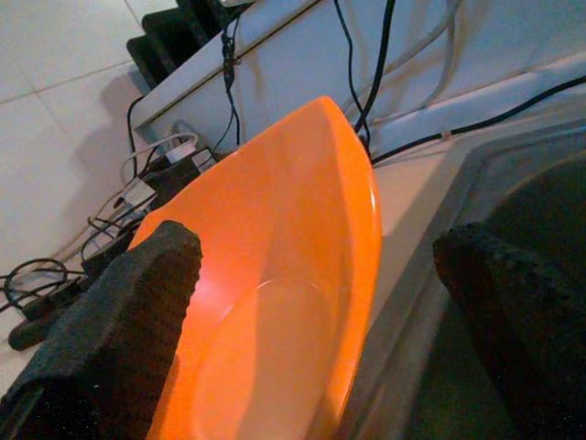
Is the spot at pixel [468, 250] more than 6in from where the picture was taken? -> No.
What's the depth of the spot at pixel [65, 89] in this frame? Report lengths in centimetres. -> Looks like 71cm.
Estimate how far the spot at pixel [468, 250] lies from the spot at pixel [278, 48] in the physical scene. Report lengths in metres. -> Estimated: 0.47m.
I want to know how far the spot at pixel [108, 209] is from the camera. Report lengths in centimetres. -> Around 71cm.
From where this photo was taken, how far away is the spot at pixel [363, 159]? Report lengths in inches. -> Looks like 4in.
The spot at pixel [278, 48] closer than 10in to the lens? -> No.
